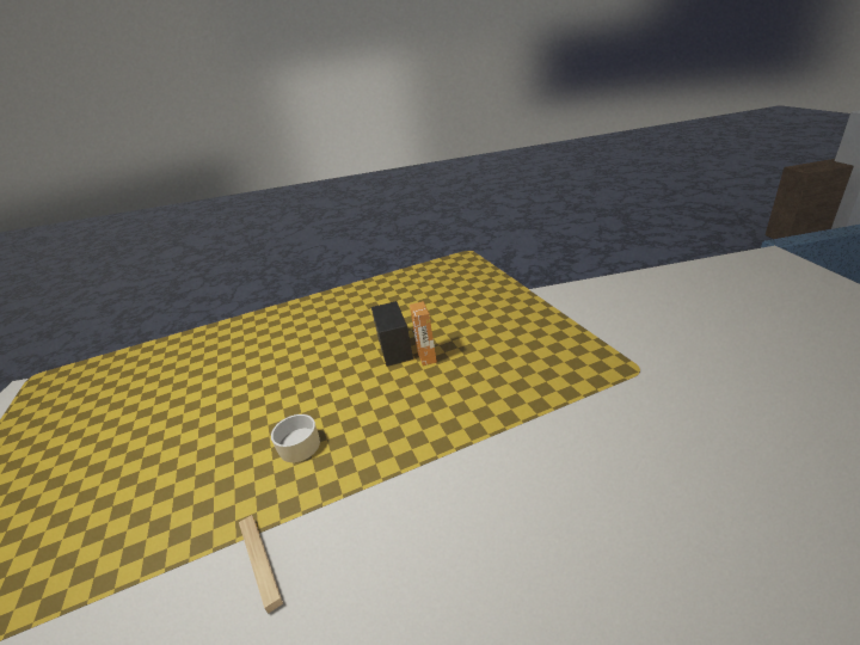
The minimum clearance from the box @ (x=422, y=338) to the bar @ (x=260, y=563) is 9 inches.
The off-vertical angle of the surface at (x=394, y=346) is 0 deg.
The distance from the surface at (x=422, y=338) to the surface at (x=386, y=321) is 2 inches.
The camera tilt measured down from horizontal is 31 deg.
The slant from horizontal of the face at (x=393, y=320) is 0 deg.
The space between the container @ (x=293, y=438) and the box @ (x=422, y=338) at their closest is 5 inches.
